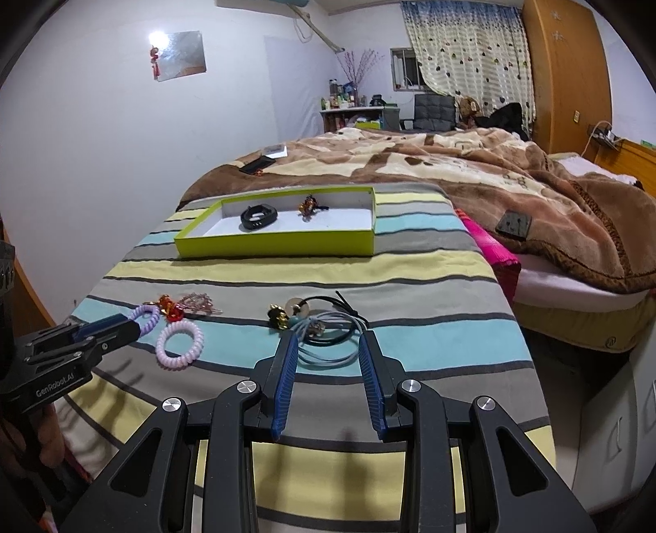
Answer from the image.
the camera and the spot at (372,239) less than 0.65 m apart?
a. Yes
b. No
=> a
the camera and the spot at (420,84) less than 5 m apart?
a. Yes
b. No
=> a
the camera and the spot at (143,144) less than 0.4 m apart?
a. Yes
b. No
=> b
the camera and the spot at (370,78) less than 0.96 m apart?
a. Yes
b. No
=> b
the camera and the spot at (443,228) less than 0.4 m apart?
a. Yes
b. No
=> a
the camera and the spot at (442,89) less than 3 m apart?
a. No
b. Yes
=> b
